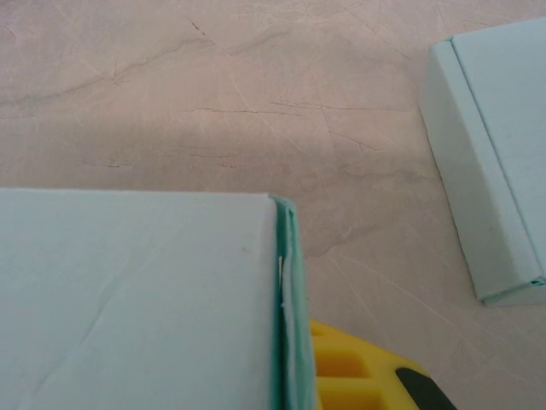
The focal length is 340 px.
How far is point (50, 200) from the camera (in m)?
0.078
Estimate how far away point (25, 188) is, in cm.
20.9
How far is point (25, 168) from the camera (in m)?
0.215
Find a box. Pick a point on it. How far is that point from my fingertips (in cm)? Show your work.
Where the fingertips would meet: at (274, 332), depth ≈ 9.3 cm
Box: at (484, 84), depth ≈ 12.6 cm
Forward = object depth - fingertip depth = 12.6 - 9.3 = 3.3 cm
Right of the fingertips ≈ 8.0 cm
Down from the fingertips ≈ -8.1 cm
Total distance = √(forward² + right² + down²) = √(3.3² + 8.0² + (-8.1)²) = 11.9 cm
